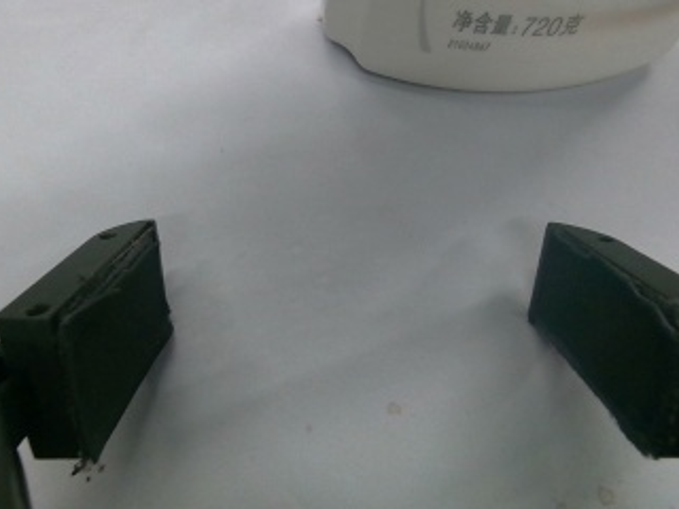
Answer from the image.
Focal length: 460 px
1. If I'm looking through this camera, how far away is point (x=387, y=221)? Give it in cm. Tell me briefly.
Around 11.3 centimeters.
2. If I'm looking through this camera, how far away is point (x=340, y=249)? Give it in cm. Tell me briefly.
Around 11.0 centimeters.
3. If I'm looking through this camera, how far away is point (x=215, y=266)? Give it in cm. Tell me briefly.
Around 10.7 centimeters.
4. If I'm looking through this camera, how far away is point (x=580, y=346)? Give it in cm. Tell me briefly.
Around 7.9 centimeters.
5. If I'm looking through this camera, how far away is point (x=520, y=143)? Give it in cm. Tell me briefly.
Around 12.4 centimeters.
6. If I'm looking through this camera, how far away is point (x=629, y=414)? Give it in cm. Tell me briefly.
Around 6.8 centimeters.
